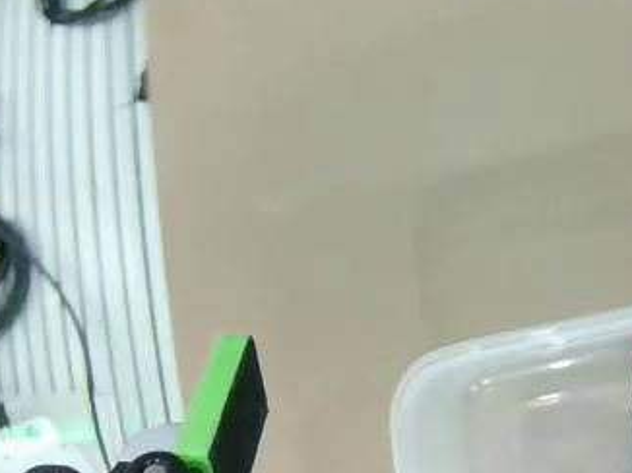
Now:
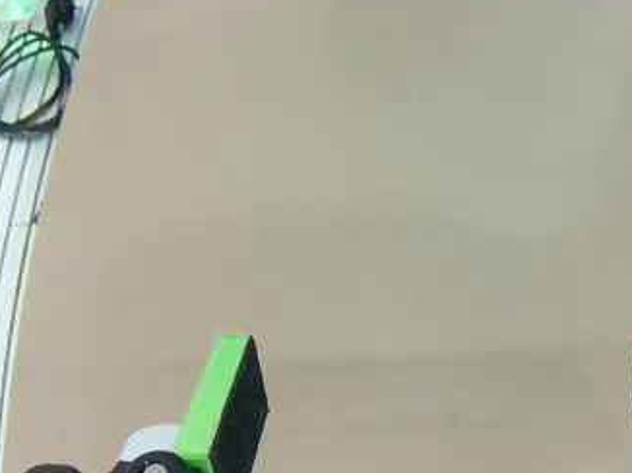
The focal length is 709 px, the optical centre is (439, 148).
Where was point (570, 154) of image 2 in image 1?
out of view
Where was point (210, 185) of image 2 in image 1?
[317, 14]
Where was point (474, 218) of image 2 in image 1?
out of view
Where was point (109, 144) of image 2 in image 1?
[198, 0]
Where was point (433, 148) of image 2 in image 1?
out of view
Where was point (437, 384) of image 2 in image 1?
[598, 168]
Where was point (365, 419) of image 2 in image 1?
[533, 218]
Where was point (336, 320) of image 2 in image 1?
[482, 123]
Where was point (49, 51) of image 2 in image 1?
out of view
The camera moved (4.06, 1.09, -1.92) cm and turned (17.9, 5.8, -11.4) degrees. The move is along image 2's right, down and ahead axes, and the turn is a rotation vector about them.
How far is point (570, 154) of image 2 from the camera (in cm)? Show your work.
Same point in image 1: out of view, so can't triangulate
Depth ≈ 53.0 cm
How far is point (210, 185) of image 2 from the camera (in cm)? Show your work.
Same point in image 1: (317, 14)
Lens distortion: too large to triangulate
Depth ≈ 53.3 cm
